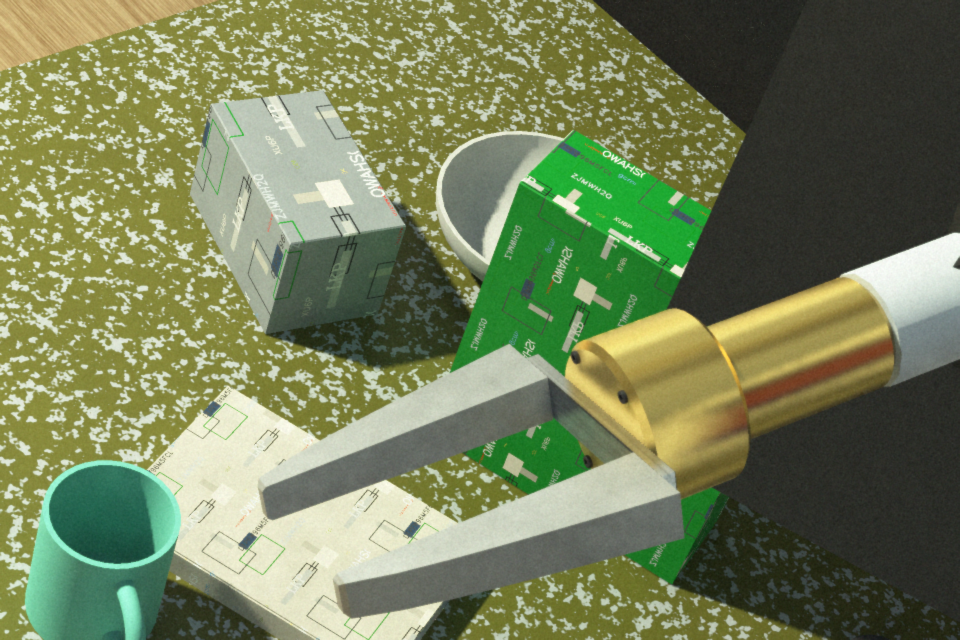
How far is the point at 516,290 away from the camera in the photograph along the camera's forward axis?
1.213 meters

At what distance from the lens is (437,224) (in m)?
1.439

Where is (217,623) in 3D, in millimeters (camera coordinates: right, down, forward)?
(-139, 160, 1174)

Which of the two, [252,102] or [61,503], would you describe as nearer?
[61,503]

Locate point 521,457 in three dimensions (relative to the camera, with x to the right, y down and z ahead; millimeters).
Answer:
(24, 79, 1281)

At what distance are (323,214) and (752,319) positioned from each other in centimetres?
53.5

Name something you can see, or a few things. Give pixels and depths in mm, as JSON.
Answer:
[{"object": "book", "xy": [288, 549], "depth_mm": 1199}]

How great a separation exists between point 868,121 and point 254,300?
47.4cm

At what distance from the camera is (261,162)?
1.319 meters

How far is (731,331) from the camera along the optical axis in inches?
31.51

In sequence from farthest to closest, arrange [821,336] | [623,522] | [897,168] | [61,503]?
[61,503] > [897,168] > [821,336] > [623,522]

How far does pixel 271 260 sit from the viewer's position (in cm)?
130.4

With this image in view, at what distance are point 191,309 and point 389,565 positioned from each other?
62.6 centimetres

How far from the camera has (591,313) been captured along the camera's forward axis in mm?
1195

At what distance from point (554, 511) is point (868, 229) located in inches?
13.10

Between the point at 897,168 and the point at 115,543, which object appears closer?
the point at 897,168

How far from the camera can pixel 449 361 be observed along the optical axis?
1.355m

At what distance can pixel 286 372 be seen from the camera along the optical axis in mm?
1313
